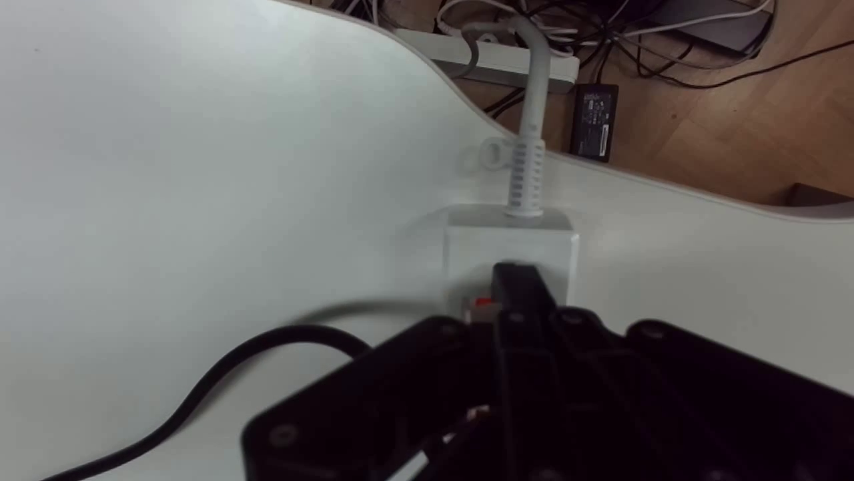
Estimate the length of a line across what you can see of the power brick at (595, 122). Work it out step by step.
Actual size ≈ 7.3 cm
Opposite edges: (572, 120), (614, 124)
Apparent size = sqrt((614 - 572)^2 + (124 - 120)^2) = 42 px
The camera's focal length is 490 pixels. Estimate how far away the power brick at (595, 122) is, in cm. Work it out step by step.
Depth = focal length * actual size / apparent size = 490 * 7.3 / 42 = 85.2 cm
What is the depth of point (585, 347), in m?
0.112
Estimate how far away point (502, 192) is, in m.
0.208
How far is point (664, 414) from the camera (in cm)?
8.5
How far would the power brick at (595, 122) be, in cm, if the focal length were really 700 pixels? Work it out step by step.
Depth = focal length * actual size / apparent size = 700 * 7.3 / 42 = 121.7 cm
